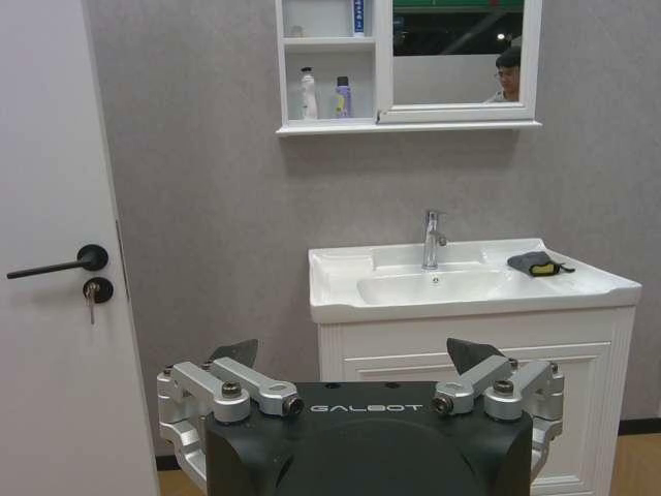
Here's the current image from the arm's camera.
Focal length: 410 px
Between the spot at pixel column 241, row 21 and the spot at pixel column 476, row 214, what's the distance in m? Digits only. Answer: 0.95
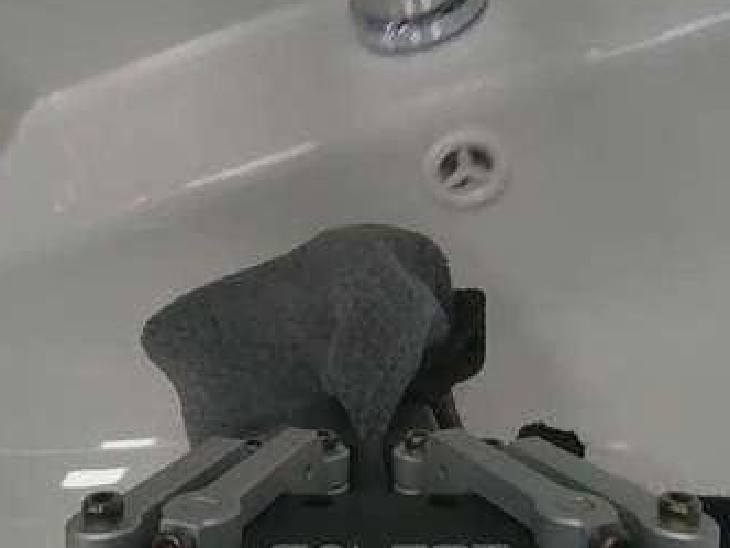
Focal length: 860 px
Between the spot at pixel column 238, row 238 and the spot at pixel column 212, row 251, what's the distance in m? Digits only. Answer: 0.01
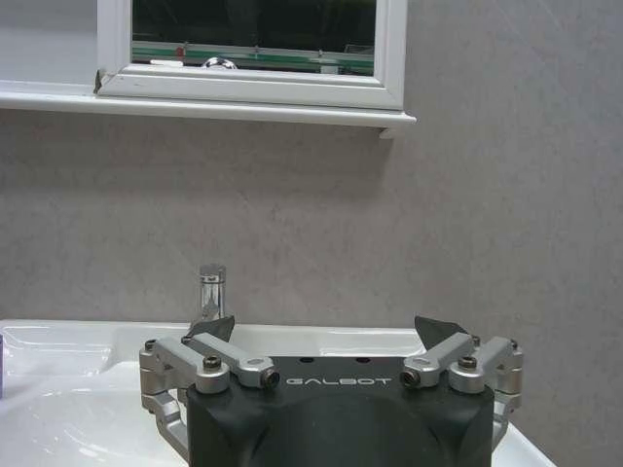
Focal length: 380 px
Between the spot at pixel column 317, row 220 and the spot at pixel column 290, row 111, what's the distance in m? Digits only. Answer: 0.21
